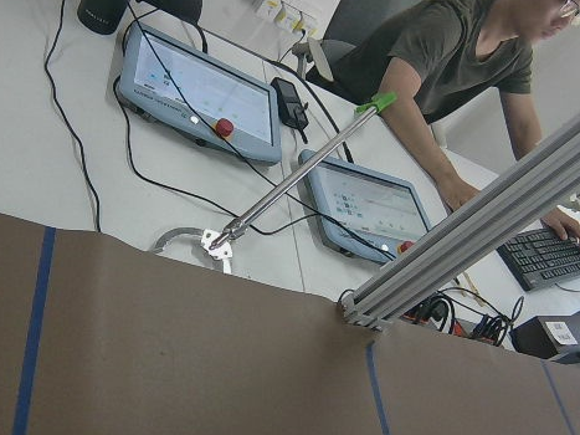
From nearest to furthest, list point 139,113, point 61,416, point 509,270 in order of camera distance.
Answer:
point 61,416 → point 139,113 → point 509,270

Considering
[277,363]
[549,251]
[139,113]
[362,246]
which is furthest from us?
[549,251]

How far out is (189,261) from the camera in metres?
0.778

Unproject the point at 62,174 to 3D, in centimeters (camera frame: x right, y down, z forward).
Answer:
(-29.7, -5.6, 74.3)

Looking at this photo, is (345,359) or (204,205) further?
(204,205)

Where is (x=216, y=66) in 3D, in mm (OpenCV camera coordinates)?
(-136, -280, 1074)

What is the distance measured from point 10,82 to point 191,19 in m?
0.570

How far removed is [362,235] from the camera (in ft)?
3.327

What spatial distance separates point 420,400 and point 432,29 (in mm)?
1047

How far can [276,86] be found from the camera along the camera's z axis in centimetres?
118.6

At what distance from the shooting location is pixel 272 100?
1102 mm

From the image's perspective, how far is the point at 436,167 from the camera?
4.501 feet

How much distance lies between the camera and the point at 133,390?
0.505 meters

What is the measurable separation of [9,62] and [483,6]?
1.206 meters

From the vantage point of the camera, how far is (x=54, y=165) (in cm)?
74.3

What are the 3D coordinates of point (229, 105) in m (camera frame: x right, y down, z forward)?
(-0.108, -0.198, 1.021)

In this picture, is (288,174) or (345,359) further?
(288,174)

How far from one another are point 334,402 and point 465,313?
0.547 meters

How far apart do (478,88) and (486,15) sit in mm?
245

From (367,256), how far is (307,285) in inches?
5.63

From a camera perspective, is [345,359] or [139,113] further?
[139,113]

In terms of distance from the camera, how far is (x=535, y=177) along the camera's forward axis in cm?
55.8

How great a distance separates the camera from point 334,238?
96.0cm
